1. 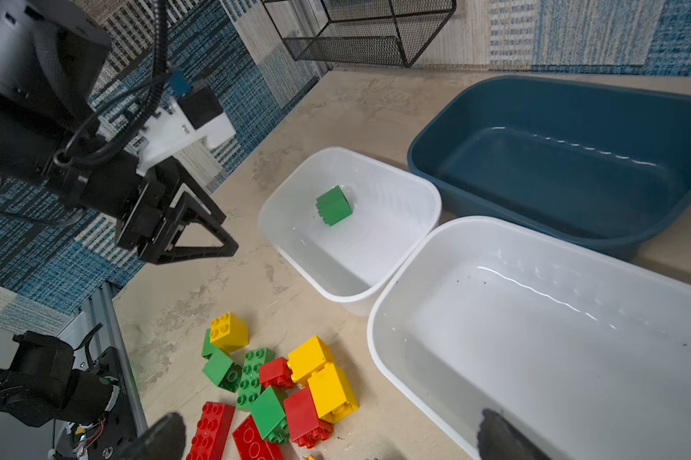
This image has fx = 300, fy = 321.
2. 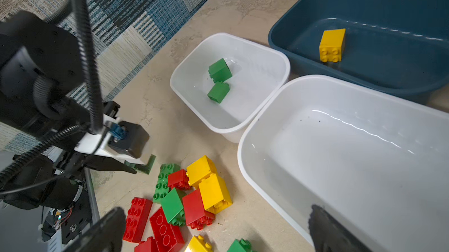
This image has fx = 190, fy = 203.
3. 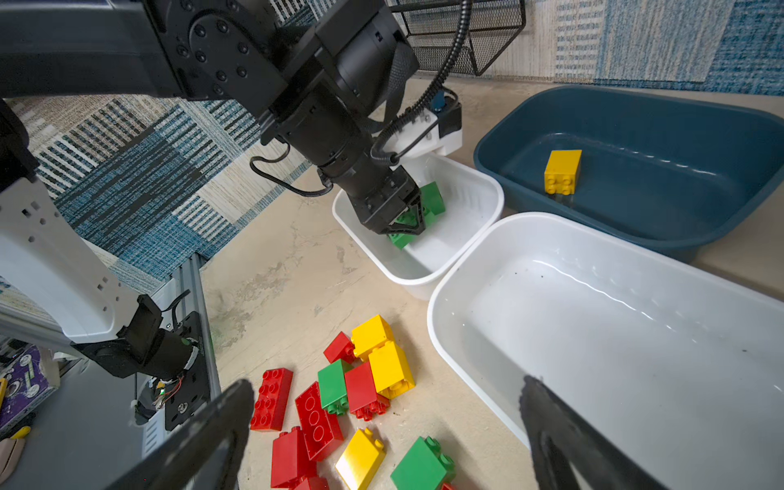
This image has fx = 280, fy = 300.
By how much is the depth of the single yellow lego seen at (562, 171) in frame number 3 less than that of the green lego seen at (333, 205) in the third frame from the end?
11.2 cm
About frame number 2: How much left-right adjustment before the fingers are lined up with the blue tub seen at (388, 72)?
right 25.3 cm
